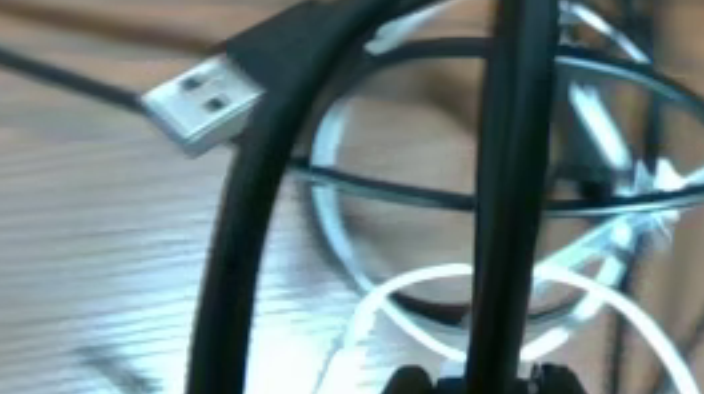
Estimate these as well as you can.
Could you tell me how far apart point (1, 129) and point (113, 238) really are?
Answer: 1.5 in.
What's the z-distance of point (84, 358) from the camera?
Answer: 9.8 in.
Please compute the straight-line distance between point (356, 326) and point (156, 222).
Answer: 2.5 in.
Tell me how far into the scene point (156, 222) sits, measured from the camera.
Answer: 9.5 in.
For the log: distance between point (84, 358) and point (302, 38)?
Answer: 4.1 in.
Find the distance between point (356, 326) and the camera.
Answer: 10.1 in.
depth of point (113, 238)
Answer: 9.5 in.
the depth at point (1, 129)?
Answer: 9.1 in.
